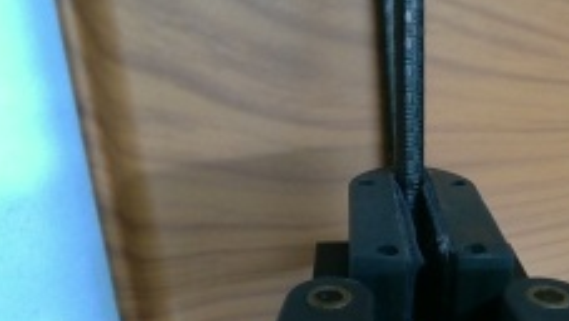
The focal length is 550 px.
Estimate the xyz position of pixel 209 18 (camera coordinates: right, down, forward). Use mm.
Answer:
(-15, -29, 121)

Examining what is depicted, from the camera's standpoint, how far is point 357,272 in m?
0.075

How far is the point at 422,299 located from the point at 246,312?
0.044 metres

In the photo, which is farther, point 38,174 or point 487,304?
point 38,174

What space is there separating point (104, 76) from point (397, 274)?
0.234 ft

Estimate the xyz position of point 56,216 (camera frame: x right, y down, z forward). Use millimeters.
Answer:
(-42, 11, 110)

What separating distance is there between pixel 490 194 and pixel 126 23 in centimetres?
9.1

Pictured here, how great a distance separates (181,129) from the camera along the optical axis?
116 mm

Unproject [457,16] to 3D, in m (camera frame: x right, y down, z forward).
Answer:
(0.044, -0.037, 0.137)

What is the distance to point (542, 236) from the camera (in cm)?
13.5

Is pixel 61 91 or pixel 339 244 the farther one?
pixel 61 91

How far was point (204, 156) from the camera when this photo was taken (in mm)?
117

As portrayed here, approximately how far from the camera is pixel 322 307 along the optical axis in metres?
0.070

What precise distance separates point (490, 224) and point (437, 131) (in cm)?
5.3

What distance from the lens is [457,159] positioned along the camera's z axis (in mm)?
132

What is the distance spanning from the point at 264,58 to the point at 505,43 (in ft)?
0.213

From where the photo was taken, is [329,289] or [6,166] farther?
[6,166]

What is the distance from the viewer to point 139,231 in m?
0.112

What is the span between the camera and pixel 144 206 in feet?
0.369

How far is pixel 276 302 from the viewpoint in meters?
0.117
